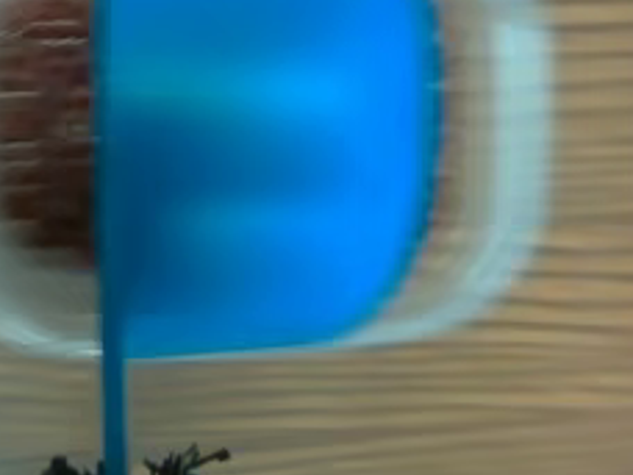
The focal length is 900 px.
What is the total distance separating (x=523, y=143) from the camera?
25.5cm

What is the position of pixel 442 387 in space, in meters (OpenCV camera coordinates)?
(0.043, 0.053, 0.338)

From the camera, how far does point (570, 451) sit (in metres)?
0.36

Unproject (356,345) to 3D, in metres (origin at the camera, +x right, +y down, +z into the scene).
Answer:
(0.012, 0.037, 0.323)

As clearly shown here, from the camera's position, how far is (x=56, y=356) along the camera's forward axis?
29.2cm

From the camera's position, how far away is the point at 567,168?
340 mm

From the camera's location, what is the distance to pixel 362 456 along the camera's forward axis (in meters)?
0.33

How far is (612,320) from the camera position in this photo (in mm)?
356

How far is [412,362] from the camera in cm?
33.3

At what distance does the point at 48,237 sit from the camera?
0.820 ft

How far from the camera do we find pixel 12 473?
0.29 m

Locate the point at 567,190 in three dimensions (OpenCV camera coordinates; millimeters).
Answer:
(87, -17, 342)
